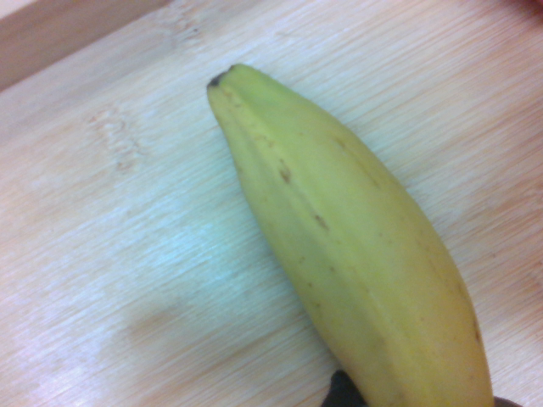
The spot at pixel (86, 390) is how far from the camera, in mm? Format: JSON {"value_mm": 141}
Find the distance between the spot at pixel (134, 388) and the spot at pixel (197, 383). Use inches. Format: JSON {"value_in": 0.7}
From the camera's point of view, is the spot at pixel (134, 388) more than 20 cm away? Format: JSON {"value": false}
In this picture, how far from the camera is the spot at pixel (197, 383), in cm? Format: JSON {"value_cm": 14.2}
